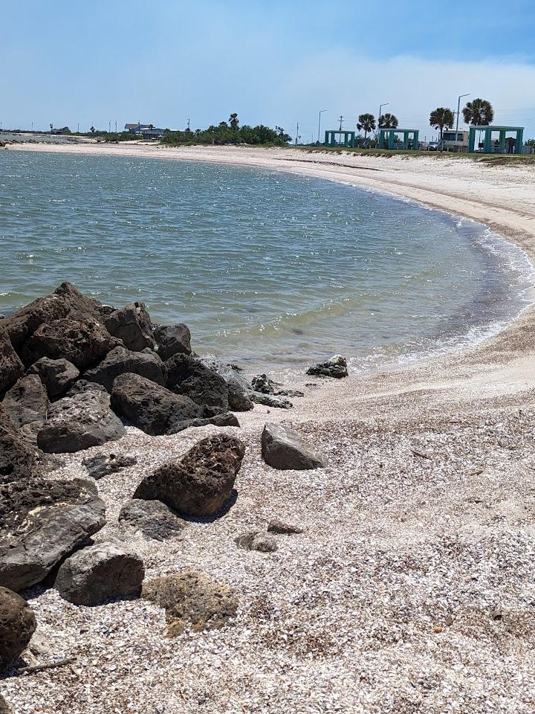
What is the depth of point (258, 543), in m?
5.445
